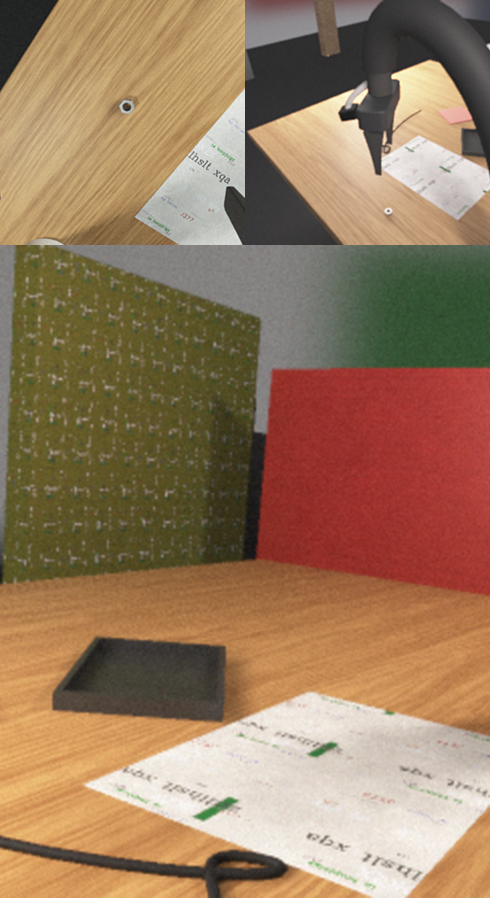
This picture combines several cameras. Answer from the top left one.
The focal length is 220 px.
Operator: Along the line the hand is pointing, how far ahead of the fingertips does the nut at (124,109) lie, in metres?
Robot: 0.164 metres
